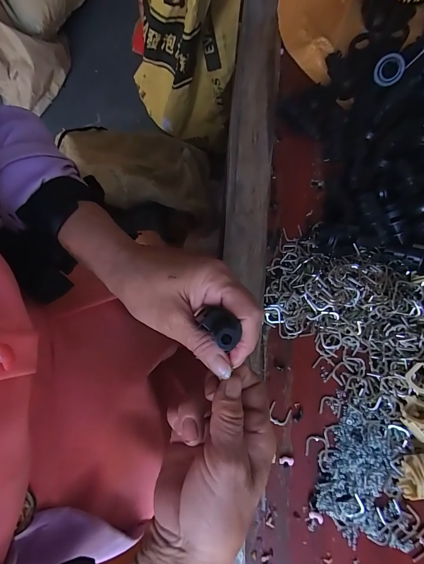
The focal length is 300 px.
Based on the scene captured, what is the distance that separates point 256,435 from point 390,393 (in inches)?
6.30

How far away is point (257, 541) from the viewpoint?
0.250 m

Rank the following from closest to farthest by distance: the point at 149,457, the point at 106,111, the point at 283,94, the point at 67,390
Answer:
the point at 67,390 < the point at 149,457 < the point at 283,94 < the point at 106,111

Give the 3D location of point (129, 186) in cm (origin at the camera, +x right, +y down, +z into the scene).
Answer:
(-12.0, -13.9, 43.7)

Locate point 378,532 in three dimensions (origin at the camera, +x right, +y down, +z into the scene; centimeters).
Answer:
(13.9, 20.9, 25.2)

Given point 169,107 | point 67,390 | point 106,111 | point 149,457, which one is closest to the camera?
point 67,390

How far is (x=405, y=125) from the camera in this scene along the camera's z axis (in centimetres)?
30.3

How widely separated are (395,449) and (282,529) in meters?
0.118

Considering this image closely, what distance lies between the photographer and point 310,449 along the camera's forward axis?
0.267 m

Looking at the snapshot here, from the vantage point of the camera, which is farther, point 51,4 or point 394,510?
point 51,4

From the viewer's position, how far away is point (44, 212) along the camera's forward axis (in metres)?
0.217

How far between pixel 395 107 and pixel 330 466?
0.350 m

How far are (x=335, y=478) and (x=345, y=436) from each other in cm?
3.5

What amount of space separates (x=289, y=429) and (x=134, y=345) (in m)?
0.169

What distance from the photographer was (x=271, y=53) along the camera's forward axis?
1.090ft

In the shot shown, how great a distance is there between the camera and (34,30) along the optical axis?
1.104 metres

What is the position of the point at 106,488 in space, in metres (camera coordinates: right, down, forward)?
(-0.091, 0.179, 0.262)

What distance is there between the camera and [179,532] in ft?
0.547

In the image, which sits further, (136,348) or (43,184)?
(136,348)

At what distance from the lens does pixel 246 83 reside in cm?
32.3

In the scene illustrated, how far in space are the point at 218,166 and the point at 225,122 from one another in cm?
14.2

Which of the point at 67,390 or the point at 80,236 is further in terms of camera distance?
the point at 67,390

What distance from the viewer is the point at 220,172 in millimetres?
1088
